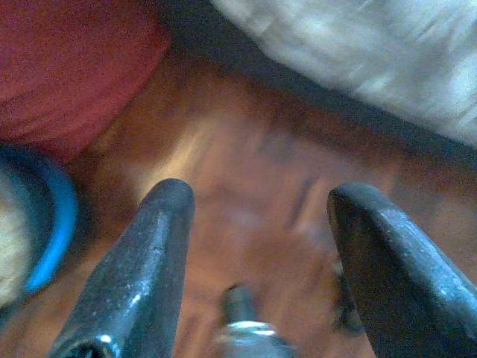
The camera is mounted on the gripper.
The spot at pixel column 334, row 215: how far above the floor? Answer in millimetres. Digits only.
559
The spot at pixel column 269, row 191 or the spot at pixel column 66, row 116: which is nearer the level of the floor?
spot at pixel column 269, row 191
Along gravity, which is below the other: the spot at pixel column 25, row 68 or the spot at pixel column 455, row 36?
spot at pixel column 25, row 68
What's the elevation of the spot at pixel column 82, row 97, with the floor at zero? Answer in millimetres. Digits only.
146
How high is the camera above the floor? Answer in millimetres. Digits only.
657
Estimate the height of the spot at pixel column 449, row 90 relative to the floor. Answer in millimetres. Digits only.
295
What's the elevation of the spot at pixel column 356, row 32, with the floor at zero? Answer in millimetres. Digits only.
327
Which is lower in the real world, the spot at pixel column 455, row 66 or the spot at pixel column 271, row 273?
spot at pixel column 271, row 273
